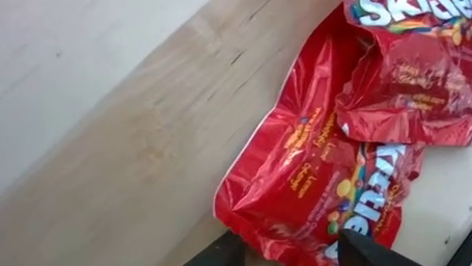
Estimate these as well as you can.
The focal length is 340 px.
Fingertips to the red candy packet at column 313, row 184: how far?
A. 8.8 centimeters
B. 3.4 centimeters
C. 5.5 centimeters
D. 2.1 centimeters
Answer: D
